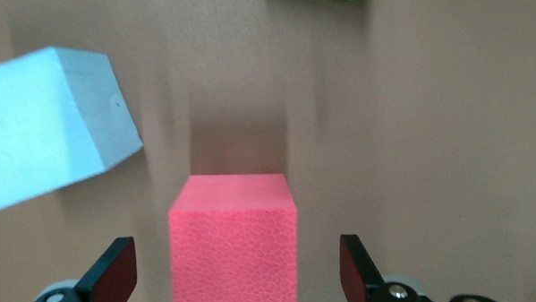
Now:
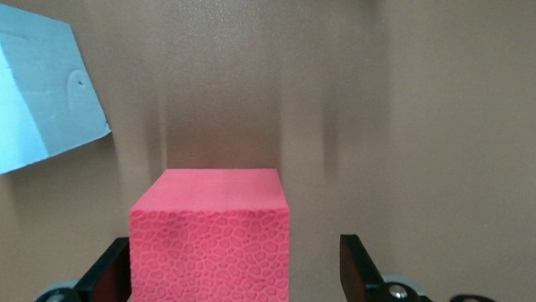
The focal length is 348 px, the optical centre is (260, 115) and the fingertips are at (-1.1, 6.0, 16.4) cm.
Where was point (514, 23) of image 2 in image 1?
[484, 46]
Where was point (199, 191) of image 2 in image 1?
[221, 194]
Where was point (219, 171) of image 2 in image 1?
[236, 177]
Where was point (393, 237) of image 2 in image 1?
[384, 230]
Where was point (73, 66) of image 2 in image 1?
[112, 92]
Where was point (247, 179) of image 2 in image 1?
[260, 183]
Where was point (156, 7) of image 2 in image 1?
[179, 39]
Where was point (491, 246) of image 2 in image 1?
[468, 237]
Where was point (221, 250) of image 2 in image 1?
[242, 242]
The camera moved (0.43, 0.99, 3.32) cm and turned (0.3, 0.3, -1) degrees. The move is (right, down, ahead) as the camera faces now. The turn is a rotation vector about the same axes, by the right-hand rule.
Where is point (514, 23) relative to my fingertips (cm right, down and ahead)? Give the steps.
In image 1: (484, 46)
Lens distortion: small
Corrected for the turn = (484, 46) rotated by (-0.3, -0.3, 1) degrees = (482, 52)
Disparity in x = 482 − 514 = -32 px
Pixels from centre = 482 − 260 = 222 px
Depth = (focal length × move right − pixels from centre × move ahead) / disparity = (348 × 0.43 − 222 × 3.32) / (-32) = (149.64 − 737.04) / (-32) = -587.4 / (-32) = 18.4 cm
Right of the camera ≈ 13.6 cm
Down from the camera ≈ -4.9 cm
Offset = (right, down, depth) − fingertips = (13.6, -4.9, 18.4) − (-1.1, 6.0, 16.4) = (14.7, -10.9, 2.0) cm
Between the fingers? no
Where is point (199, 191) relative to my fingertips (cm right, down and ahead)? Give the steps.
In image 1: (221, 194)
Lens distortion: small
Corrected for the turn = (221, 194) rotated by (-0.3, -0.3, 1) degrees = (218, 195)
Disparity in x = 218 − 199 = 19 px
Pixels from centre = 218 − 260 = -42 px
Depth = (focal length × move right − pixels from centre × move ahead) / disparity = (348 × 0.43 − (-42) × 3.32) / 19 = (149.64 − (-139.44)) / 19 = 289.08 / 19 = 15.2 cm
Right of the camera = (x − centre x) × depth / focal length = (199 − 260) × 15.2 / 348 = -2.7 cm
Down from the camera = (y − centre y) × depth / focal length = (191 − 115) × 15.2 / 348 = 3.3 cm
Offset = (right, down, depth) − fingertips = (-2.7, 3.3, 15.2) − (-1.1, 6.0, 16.4) = (-1.6, -2.7, -1.2) cm
Between the fingers? no
